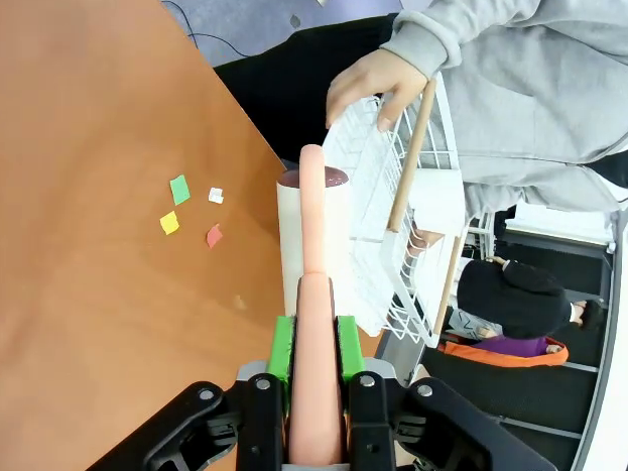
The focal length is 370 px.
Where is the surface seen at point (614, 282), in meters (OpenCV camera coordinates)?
(3.958, 0.605, 3.620)

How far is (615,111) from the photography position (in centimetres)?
38.0

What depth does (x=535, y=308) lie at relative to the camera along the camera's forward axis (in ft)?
6.089

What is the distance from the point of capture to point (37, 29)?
236 millimetres

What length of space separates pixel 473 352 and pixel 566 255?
109.87 inches

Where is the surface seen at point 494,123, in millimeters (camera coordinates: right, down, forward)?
(284, -177, 511)

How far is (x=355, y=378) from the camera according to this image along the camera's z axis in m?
0.105

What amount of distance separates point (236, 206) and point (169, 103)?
0.173m

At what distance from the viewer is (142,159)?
0.373m

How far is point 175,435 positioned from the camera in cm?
8.0

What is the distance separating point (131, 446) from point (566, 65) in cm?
60.0

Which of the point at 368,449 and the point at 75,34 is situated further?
the point at 75,34

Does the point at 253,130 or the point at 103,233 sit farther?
the point at 253,130

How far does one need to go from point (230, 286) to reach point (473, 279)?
6.725ft

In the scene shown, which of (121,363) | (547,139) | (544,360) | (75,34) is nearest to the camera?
(75,34)

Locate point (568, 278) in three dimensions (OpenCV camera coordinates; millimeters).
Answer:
(3496, 582, 4159)

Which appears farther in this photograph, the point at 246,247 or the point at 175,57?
the point at 246,247

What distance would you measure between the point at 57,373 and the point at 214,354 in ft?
0.777

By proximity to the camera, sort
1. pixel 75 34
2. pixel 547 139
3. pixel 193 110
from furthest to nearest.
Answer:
pixel 547 139 → pixel 193 110 → pixel 75 34

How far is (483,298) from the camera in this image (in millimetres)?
2126

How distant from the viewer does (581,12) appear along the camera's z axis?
0.330 meters

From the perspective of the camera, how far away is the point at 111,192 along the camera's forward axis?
346 millimetres

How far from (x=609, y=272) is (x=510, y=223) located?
1689 mm
